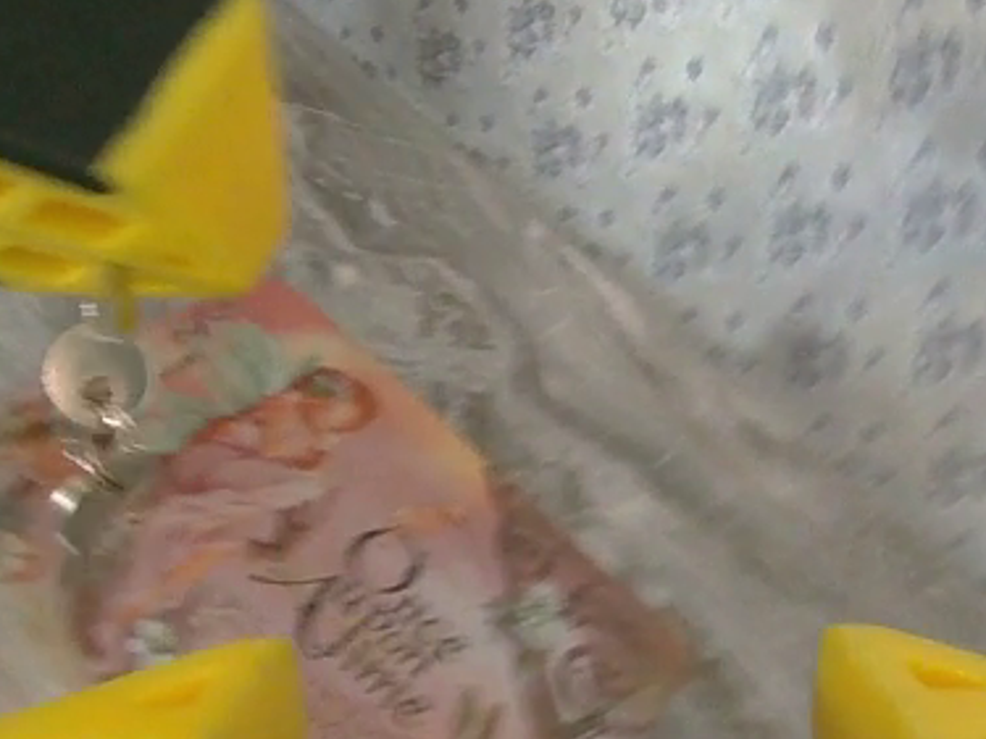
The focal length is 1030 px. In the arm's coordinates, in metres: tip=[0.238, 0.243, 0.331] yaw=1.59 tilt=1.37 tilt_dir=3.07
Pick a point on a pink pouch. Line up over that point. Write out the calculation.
Pink pouch: at (487, 679)
Spot straight below the gripper: below the picture
Offset right in the picture: about 0.076 m
Offset up in the picture: about 0.146 m
Picture right, in the arm's axes = (cos(yaw), sin(yaw)) = (cos(1.59), sin(1.59)) = (-0.019, 1.000)
Picture up, in the arm's axes = (-sin(yaw), cos(yaw)) = (-1.000, -0.019)
Move = offset right * picture right + offset up * picture up = 0.076 * (-0.019, 1.000) + 0.146 * (-1.000, -0.019) = (-0.147, 0.073) m
Goal = tip + move = (0.238, 0.243) + (-0.147, 0.073) = (0.091, 0.316) m
Distance to move = sqrt((-0.147)^2 + 0.073^2) = 0.164 m
Already lined up (within 0.02 m)? 0.164 >= 0.02, so no
